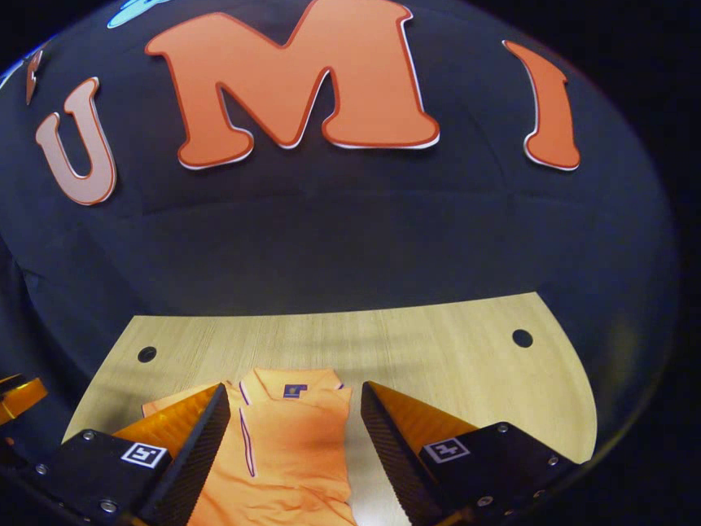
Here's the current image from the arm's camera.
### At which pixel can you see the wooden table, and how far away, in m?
(449, 356), 0.449 m

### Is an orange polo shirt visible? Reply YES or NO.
YES.

